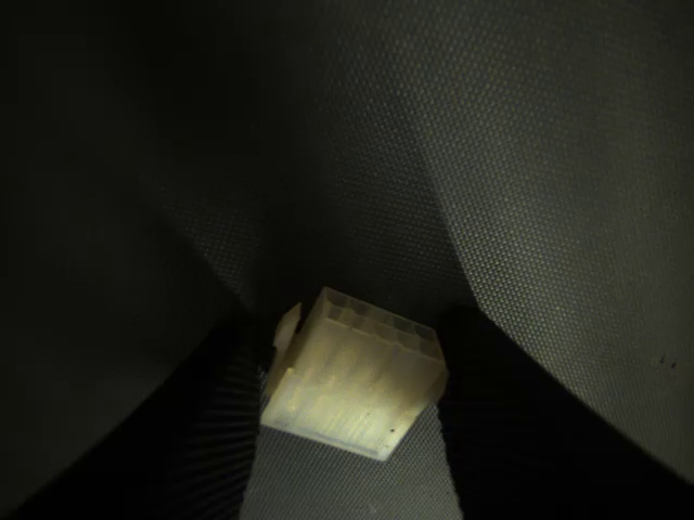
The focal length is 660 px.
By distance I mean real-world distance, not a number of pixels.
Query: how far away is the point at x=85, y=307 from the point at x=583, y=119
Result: roughly 9.0 centimeters
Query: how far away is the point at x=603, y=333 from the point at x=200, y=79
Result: roughly 8.7 centimeters
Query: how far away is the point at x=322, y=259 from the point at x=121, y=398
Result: roughly 4.7 centimeters
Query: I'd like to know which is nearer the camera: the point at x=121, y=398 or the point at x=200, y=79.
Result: The point at x=200, y=79 is nearer the lens.
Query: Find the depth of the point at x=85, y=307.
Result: The depth is 11.6 centimeters.
